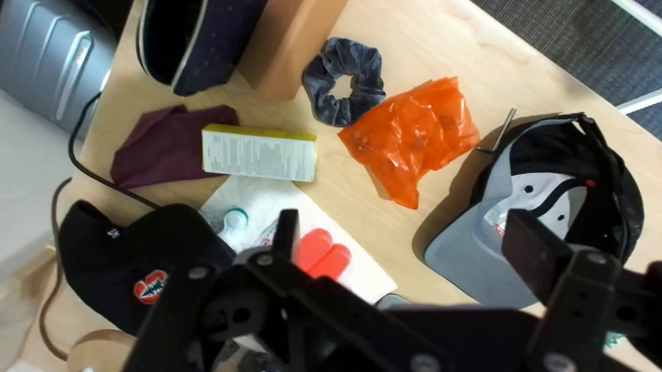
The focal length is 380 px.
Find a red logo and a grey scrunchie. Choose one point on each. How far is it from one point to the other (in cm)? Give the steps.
Red logo: pixel (146, 288), depth ≈ 49.4 cm
Grey scrunchie: pixel (344, 83), depth ≈ 43.7 cm
Difference across the image ≈ 35.9 cm
Depth difference = 49.4 − 43.7 = 5.7 cm
Straight-line distance = √(difference across the image² + depth difference²) = √(35.9² + 5.7²) = 36.3 cm
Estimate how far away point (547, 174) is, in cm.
46.1
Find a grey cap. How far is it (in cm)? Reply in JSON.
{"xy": [476, 261], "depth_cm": 49.9}
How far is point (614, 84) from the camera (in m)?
1.154
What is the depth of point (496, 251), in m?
0.493
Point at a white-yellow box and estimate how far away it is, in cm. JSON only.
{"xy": [258, 152], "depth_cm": 44.4}
